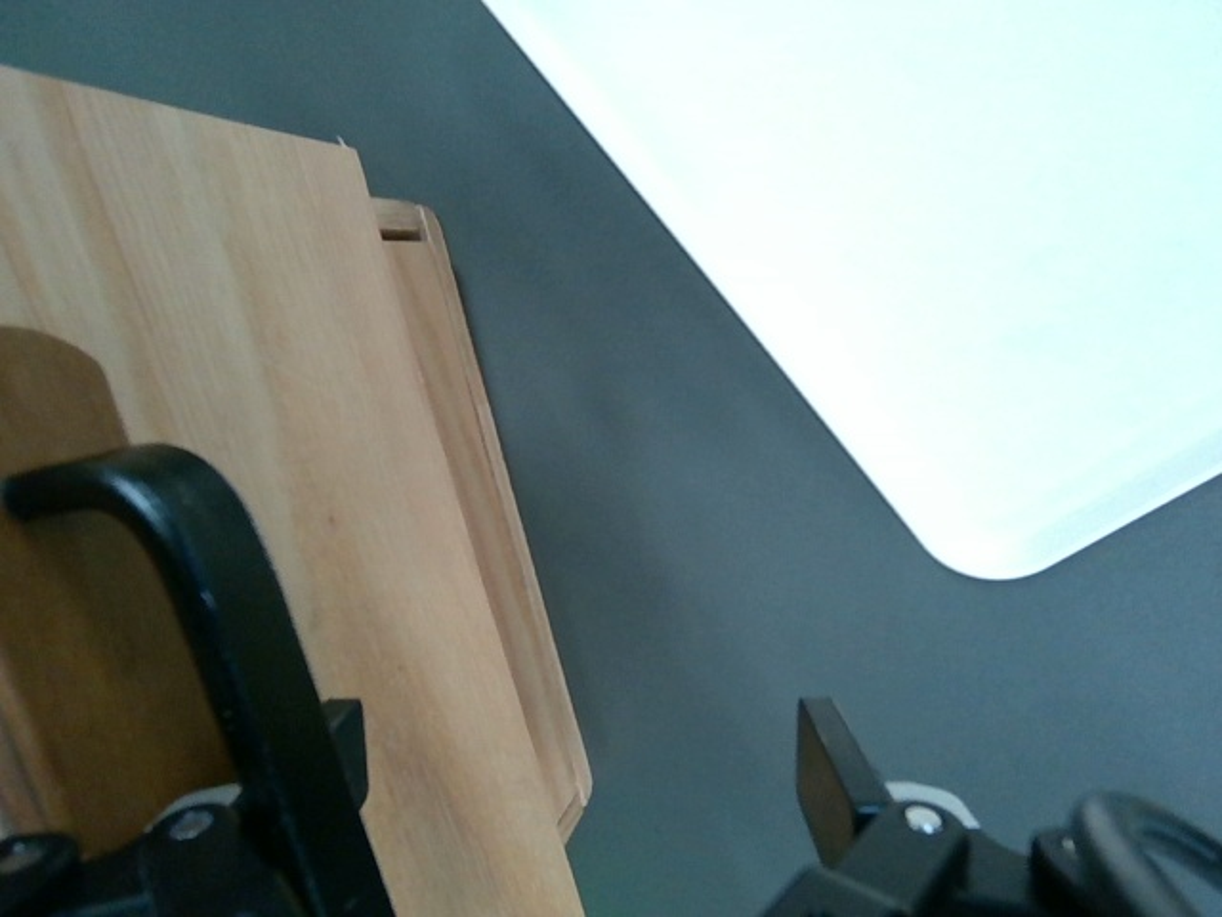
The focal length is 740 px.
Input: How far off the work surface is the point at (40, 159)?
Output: Its height is 243 mm.
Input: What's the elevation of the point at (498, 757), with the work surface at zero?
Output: It's 169 mm up.
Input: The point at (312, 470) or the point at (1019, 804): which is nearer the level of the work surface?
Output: It's the point at (1019, 804).
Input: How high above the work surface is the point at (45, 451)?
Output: It's 263 mm up.
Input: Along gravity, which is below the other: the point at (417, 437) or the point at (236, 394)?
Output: The point at (417, 437) is lower.
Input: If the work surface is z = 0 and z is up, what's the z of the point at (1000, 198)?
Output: It's 0 mm up.
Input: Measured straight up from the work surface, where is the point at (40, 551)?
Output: It's 273 mm up.
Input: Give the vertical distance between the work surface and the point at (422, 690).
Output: Its height is 193 mm.
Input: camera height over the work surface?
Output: It's 342 mm up.
